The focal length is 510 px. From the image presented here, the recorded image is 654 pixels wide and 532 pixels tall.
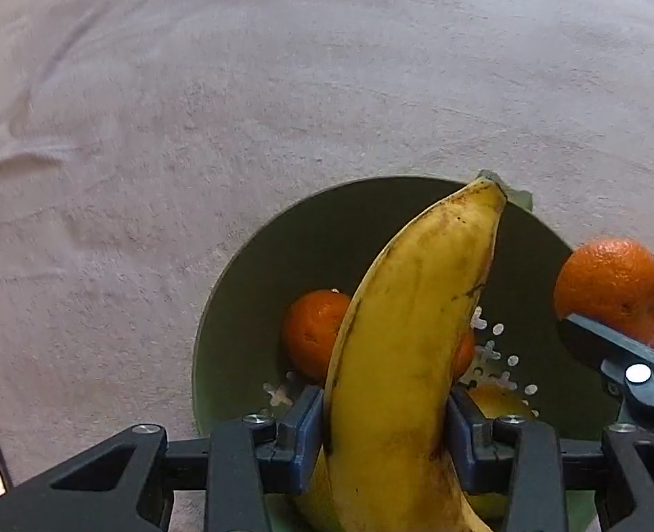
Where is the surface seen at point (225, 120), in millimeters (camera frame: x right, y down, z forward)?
(-83, -116, 392)

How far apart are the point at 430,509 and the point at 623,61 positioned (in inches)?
21.88

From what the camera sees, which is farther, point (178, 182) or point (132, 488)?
point (178, 182)

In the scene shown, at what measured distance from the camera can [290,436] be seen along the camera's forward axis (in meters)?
0.108

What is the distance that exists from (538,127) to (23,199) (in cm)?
42.9

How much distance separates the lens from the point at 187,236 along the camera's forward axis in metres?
0.326

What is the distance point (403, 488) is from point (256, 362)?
5.64 inches

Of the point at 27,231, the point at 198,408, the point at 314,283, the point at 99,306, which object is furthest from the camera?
the point at 27,231

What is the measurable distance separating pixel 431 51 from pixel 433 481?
1.423 ft

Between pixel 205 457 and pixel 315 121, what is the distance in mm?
333

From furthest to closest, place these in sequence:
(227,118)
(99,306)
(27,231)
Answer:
1. (227,118)
2. (27,231)
3. (99,306)

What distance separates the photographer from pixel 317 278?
0.269m

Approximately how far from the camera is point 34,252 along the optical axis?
12.57 inches

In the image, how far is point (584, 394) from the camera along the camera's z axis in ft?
0.721

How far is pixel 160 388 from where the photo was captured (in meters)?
0.269

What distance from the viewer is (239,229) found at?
0.329 meters

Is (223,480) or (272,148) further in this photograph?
(272,148)

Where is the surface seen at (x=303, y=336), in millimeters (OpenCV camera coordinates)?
(-12, 35, 251)

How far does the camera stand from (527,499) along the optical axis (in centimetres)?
6.9

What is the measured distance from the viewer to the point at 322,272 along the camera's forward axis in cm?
26.9

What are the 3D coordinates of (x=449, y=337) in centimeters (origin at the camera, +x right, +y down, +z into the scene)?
(3.1, 1.8, 12.5)

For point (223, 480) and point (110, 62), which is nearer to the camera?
point (223, 480)

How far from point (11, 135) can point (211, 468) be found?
0.441m
